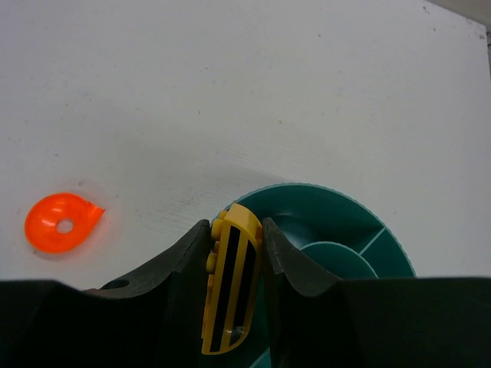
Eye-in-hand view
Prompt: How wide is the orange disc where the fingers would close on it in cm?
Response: My estimate is 4.8 centimetres.

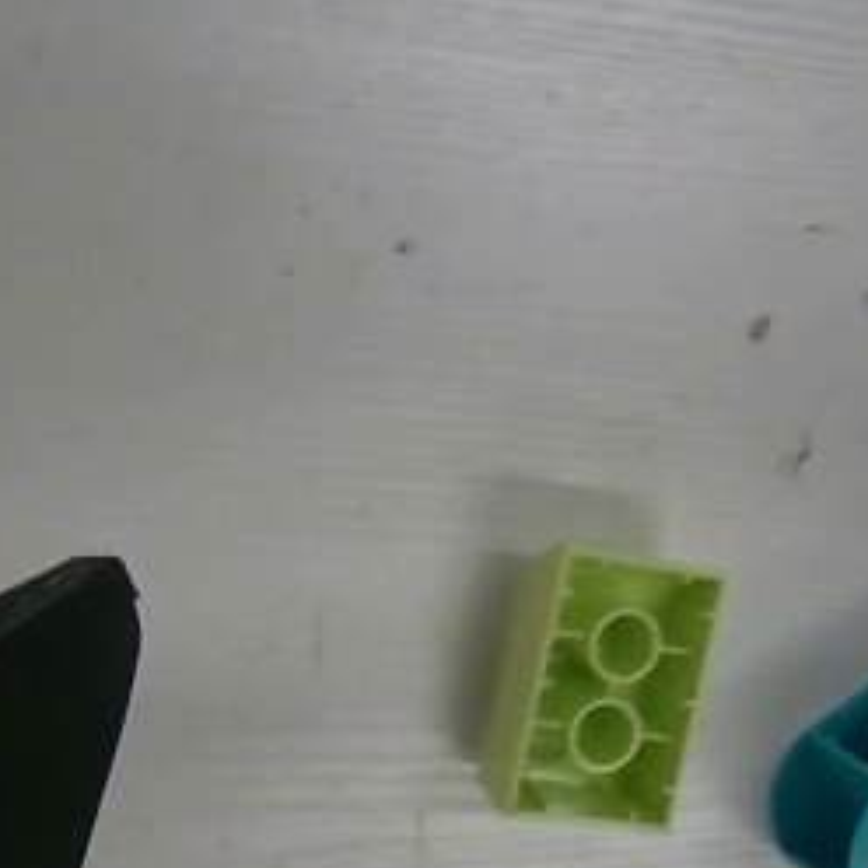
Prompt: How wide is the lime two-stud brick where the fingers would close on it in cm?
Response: My estimate is 3.4 centimetres.

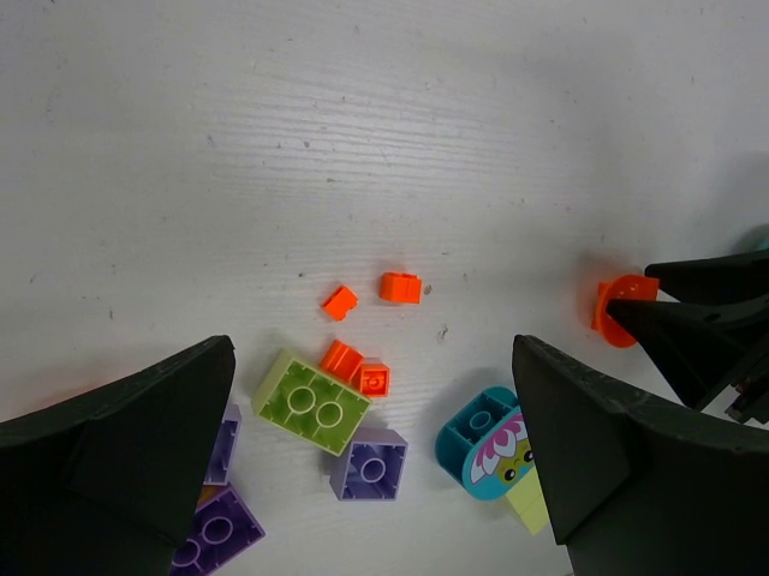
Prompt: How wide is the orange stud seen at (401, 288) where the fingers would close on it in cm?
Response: My estimate is 2.1 centimetres.

